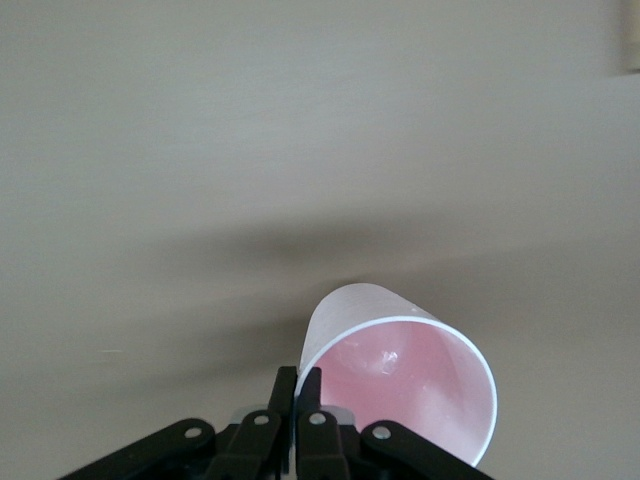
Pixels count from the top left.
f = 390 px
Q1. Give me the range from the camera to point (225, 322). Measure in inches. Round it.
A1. 10

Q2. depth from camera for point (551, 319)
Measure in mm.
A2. 266

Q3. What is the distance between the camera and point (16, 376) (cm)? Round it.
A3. 25

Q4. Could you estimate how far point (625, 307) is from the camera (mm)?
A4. 268

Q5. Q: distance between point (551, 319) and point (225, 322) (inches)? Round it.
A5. 9

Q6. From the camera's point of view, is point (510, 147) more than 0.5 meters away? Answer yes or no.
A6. No.

